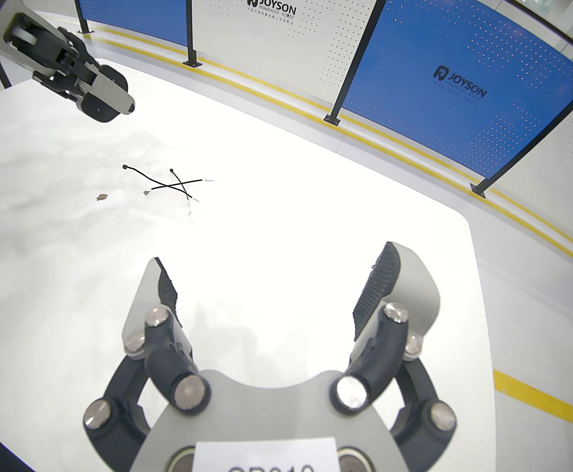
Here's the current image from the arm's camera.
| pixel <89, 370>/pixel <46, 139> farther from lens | pixel <46, 139> |
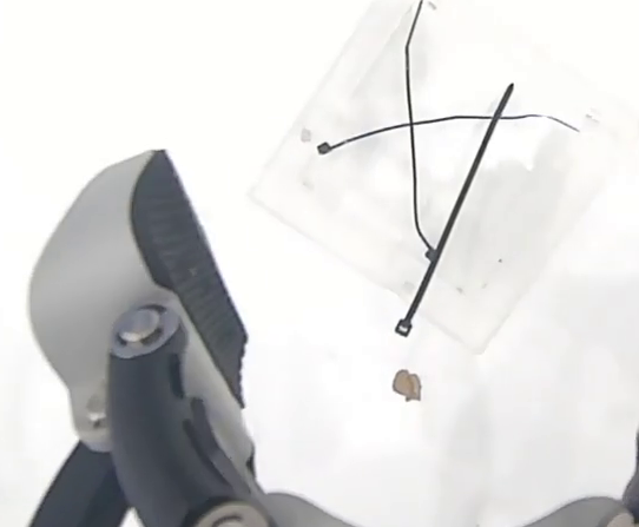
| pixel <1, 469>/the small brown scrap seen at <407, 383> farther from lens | pixel <1, 469> |
